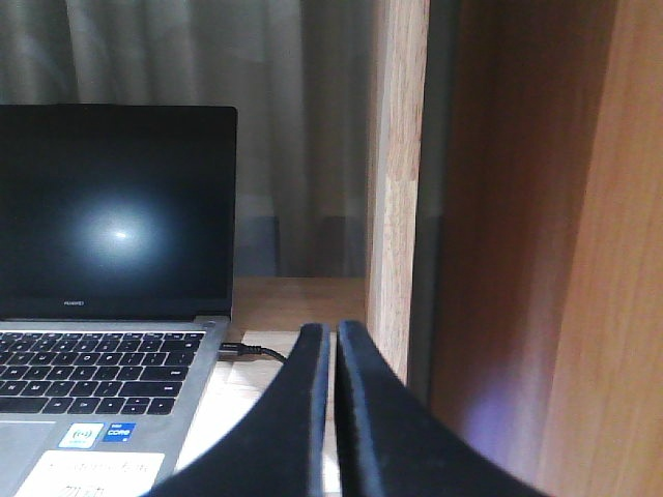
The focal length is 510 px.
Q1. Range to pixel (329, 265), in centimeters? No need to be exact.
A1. 68

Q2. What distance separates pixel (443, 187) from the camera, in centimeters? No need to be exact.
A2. 68

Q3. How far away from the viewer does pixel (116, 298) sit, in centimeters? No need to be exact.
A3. 51

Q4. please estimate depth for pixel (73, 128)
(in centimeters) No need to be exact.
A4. 52

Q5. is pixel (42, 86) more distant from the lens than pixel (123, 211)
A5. Yes

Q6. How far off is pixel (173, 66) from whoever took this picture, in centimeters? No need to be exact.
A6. 62

